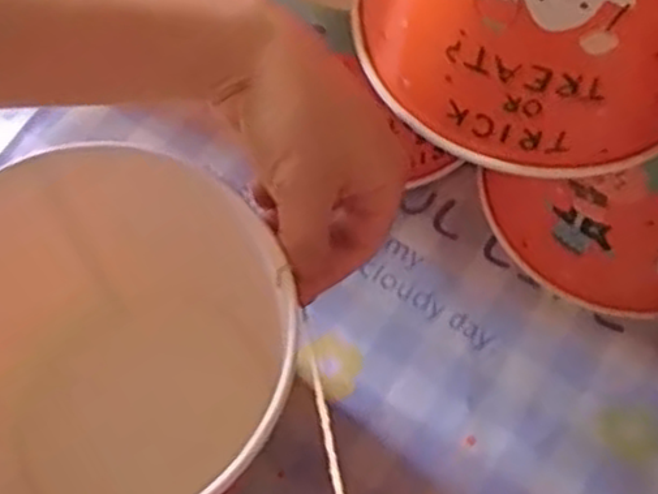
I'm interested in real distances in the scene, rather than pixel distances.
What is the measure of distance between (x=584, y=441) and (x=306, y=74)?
0.25 meters

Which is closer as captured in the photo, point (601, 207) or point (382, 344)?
point (601, 207)

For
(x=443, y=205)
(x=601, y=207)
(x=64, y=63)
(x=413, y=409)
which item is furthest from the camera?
(x=443, y=205)

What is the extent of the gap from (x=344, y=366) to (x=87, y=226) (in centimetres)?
15.8

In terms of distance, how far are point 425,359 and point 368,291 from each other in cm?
4.9

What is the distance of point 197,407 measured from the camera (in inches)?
16.81

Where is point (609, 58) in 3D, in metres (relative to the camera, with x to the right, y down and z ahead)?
(0.097, -0.065, 0.305)

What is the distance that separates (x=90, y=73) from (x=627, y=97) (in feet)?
0.65

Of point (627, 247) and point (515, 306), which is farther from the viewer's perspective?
point (515, 306)

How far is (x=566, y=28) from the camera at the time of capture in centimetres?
29.2

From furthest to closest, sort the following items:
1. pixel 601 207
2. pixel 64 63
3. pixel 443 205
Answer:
pixel 443 205
pixel 601 207
pixel 64 63

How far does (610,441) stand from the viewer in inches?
17.80

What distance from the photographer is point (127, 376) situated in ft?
1.38

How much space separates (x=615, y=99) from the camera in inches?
12.78

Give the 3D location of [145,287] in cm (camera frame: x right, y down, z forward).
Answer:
(-8.6, 1.9, 41.4)

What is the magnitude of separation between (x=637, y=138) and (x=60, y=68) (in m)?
0.23

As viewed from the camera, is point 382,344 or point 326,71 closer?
point 326,71

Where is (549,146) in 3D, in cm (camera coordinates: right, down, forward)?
(8.7, -4.0, 34.8)

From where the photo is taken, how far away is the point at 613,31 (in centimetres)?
29.3

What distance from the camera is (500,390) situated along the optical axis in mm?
464

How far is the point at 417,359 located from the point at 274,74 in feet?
0.67

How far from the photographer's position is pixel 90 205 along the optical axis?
1.283 feet

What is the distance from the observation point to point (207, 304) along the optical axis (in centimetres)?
42.4
